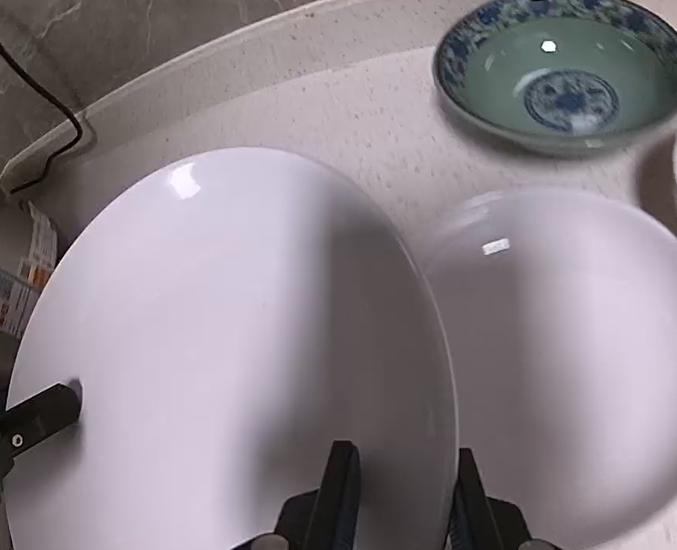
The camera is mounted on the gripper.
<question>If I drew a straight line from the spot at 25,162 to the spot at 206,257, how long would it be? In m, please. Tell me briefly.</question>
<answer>Around 0.463 m, point to point.</answer>
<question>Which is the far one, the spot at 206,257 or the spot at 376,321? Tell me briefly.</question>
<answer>The more distant is the spot at 206,257.</answer>
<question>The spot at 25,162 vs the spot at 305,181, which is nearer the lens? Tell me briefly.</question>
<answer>The spot at 305,181 is closer.</answer>
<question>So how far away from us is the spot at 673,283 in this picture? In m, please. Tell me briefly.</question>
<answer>Roughly 0.171 m.</answer>
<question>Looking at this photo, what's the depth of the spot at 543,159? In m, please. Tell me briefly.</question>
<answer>It's about 0.245 m away.</answer>
